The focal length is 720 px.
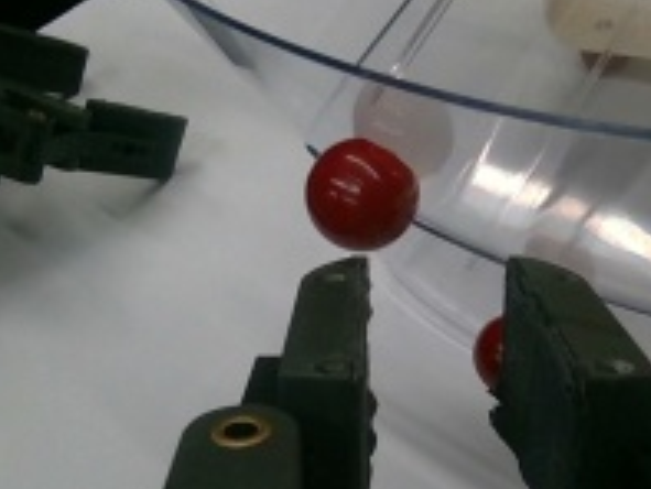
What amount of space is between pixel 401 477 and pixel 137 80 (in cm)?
23.1

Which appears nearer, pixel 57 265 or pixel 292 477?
pixel 292 477

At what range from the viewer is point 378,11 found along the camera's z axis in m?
0.319

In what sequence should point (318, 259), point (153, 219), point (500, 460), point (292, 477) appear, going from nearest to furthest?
point (292, 477) → point (500, 460) → point (318, 259) → point (153, 219)

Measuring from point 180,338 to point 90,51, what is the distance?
20.1cm

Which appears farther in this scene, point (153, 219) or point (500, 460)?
point (153, 219)

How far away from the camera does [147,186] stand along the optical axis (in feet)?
0.912

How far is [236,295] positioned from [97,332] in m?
0.047

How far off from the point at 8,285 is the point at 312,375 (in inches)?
8.57

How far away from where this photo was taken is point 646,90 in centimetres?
23.4

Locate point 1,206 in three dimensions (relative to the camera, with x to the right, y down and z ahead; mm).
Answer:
(-127, -15, 295)

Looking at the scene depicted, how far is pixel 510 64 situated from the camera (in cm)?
26.6

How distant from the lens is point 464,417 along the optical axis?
0.581 ft

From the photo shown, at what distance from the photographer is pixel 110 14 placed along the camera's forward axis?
387 mm

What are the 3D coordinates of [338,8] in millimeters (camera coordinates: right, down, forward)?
(7, -107, 330)

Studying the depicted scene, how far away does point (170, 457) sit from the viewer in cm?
19.4

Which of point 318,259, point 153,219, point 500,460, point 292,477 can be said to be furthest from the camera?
point 153,219

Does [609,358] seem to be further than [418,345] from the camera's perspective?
No

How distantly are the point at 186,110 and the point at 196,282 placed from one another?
0.098m

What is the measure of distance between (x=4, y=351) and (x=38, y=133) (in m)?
0.074

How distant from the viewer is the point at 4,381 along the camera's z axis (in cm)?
23.0

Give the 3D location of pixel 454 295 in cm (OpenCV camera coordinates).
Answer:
(3.7, 1.5, 20.4)

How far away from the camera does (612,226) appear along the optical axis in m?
0.203
